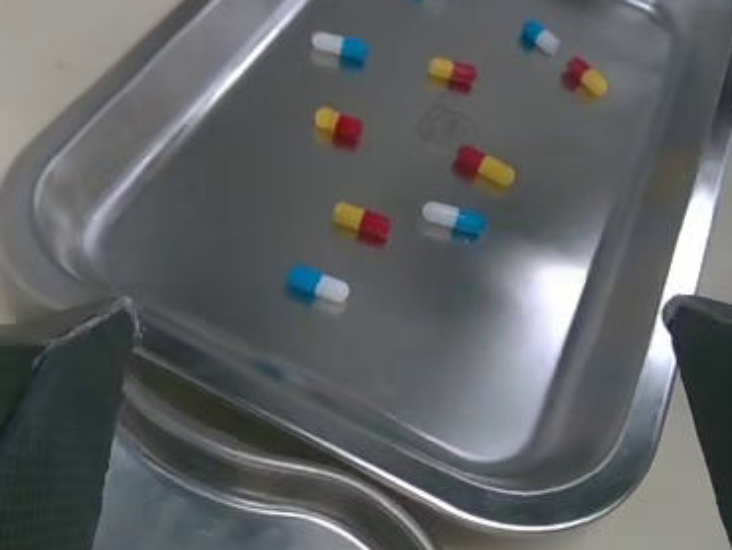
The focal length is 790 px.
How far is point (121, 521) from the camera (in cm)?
20.4
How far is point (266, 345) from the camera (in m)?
0.24
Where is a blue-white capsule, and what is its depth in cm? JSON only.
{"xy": [461, 220], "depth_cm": 27.4}
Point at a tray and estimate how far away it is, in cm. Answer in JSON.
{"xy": [487, 374], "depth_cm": 24.3}
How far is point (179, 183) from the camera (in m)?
0.28
